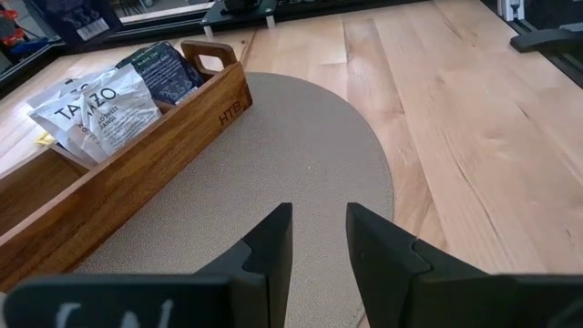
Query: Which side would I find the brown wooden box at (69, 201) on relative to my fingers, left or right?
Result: Left.
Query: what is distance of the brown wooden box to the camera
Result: Approximately 19.1 cm.
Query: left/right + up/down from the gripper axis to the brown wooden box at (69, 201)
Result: Left: 15.7 cm, then down: 3.2 cm.
